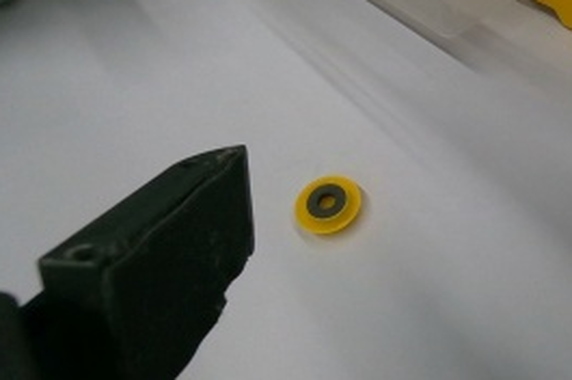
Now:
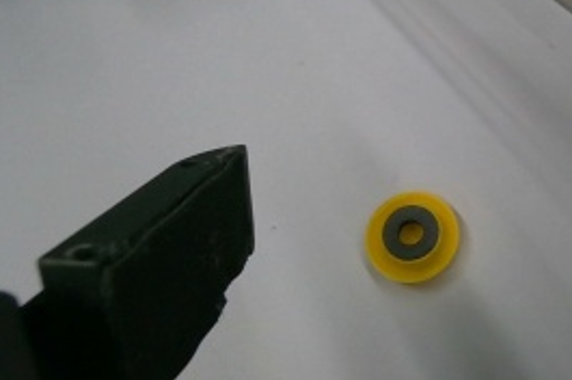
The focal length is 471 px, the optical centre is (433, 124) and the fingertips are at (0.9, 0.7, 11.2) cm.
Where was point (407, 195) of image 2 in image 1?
[326, 178]
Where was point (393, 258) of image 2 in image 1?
[313, 218]
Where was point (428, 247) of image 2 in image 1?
[338, 209]
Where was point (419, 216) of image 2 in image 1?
[333, 191]
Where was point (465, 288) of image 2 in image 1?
[368, 237]
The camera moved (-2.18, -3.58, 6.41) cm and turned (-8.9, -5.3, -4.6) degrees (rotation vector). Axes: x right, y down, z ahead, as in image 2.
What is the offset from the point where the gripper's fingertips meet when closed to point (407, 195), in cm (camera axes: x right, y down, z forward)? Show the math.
Same point in image 1: (326, 178)
Lens distortion: small
Without the rotation = (326, 178) rotated by (8.9, 5.3, 4.6) degrees = (370, 97)
Parallax in y = 97 - 195 = -98 px
Pixels from centre = 97 - 124 = -27 px
Depth = (focal length * move down - pixels from centre * move ahead) / parallax = (471 * (-3.58) - (-27) * 6.41) / (-98) = (-1686.18 - (-173.07)) / (-98) = -1513.11 / (-98) = 15.4 cm
Right of the camera = (x - centre x) * depth / focal length = (407 - 433) * 15.4 / 471 = -0.9 cm
Down from the camera = (y - centre y) * depth / focal length = (195 - 124) * 15.4 / 471 = 2.3 cm
Offset = (right, down, depth) - fingertips = (-0.9, 2.3, 15.4) - (0.9, 0.7, 11.2) = (-1.8, 1.6, 4.2) cm
Would closing now pinch that exact spot? no
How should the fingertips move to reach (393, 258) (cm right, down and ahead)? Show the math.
Same point in image 1: (313, 218)
Lens distortion: small
Without the rotation = (313, 218) rotated by (8.9, 5.3, 4.6) degrees = (356, 135)
Parallax in y = 135 - 258 = -123 px
Pixels from centre = 135 - 124 = 11 px
Depth = (focal length * move down - pixels from centre * move ahead) / parallax = (471 * (-3.58) - 11 * 6.41) / (-123) = (-1686.18 - 70.51) / (-123) = -1756.69 / (-123) = 14.3 cm
Right of the camera = (x - centre x) * depth / focal length = (393 - 433) * 14.3 / 471 = -1.2 cm
Down from the camera = (y - centre y) * depth / focal length = (258 - 124) * 14.3 / 471 = 4.1 cm
Offset = (right, down, depth) - fingertips = (-1.2, 4.1, 14.3) - (0.9, 0.7, 11.2) = (-2.1, 3.4, 3.1) cm
Would closing now pinch that exact spot? no
